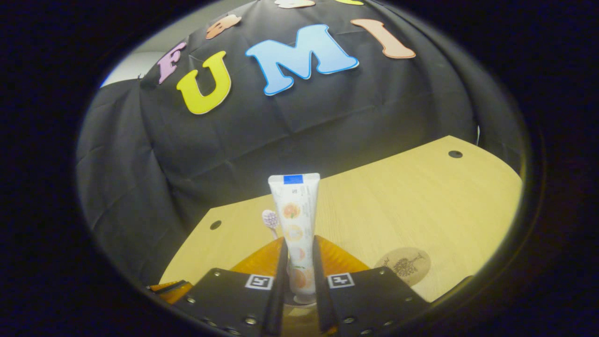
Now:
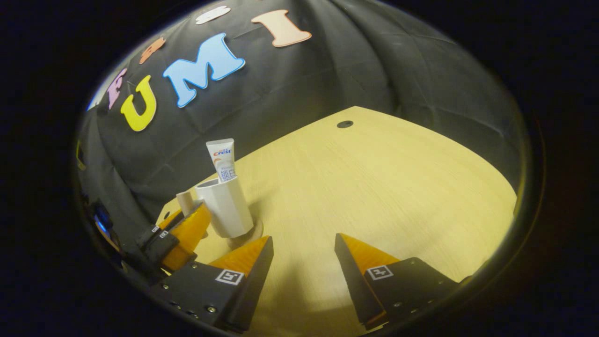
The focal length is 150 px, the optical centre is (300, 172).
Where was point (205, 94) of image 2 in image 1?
[305, 86]
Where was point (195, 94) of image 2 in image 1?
[292, 83]
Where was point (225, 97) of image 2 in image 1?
[333, 96]
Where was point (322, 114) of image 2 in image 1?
[425, 139]
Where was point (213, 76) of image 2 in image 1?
[319, 68]
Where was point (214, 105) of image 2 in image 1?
[318, 102]
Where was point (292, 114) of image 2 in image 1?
[401, 133]
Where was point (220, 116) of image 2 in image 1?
[324, 118]
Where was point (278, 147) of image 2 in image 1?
[394, 167]
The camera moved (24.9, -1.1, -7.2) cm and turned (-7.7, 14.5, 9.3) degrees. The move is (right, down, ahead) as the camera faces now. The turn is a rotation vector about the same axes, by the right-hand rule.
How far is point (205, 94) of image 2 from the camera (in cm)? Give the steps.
In image 1: (305, 86)
Lens distortion: too large to triangulate
Depth by eye: about 43.4 cm
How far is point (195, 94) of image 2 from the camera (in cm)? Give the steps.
In image 1: (292, 83)
Lens distortion: too large to triangulate
Depth by eye: about 42.0 cm
